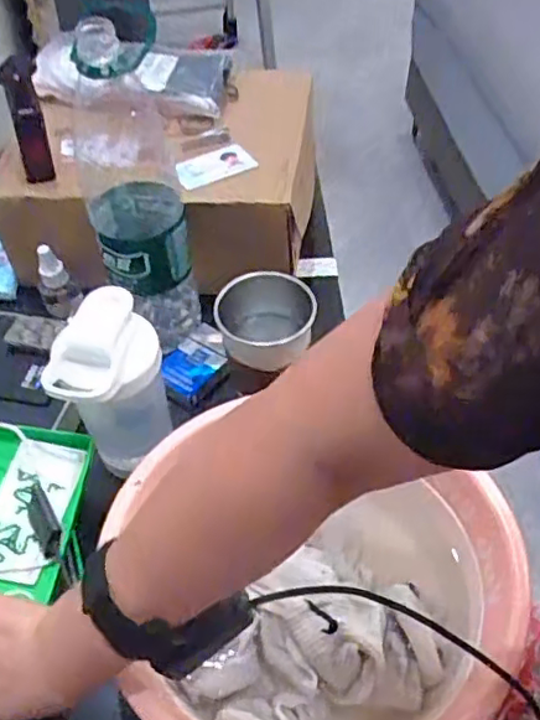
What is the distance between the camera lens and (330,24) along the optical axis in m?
1.221

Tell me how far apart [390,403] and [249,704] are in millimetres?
294

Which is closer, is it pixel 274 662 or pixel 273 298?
pixel 274 662

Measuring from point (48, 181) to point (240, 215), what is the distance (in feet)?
0.559

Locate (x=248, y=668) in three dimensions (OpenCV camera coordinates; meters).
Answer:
(-0.015, 0.221, 0.478)

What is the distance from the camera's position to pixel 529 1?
1.092 meters

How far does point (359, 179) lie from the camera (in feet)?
4.607

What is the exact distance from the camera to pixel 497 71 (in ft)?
4.325

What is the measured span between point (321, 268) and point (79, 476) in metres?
0.338

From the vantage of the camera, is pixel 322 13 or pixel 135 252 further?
pixel 322 13

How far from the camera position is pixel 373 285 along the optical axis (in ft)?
5.125

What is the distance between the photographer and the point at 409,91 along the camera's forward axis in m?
1.338

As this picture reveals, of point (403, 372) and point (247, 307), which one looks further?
point (247, 307)

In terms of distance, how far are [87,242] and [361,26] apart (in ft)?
2.608

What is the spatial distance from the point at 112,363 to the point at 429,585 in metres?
0.296

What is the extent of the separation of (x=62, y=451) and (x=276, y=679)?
9.65 inches

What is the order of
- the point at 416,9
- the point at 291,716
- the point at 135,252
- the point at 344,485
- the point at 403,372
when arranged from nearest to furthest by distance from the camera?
1. the point at 403,372
2. the point at 344,485
3. the point at 291,716
4. the point at 135,252
5. the point at 416,9

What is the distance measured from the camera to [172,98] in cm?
66.1

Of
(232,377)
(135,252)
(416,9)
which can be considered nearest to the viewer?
(135,252)

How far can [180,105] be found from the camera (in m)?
0.656

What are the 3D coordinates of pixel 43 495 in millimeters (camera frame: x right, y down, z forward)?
(-170, 102, 514)

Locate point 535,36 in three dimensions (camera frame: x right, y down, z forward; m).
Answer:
(0.429, -0.518, 1.184)

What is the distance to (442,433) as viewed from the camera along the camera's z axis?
0.276m
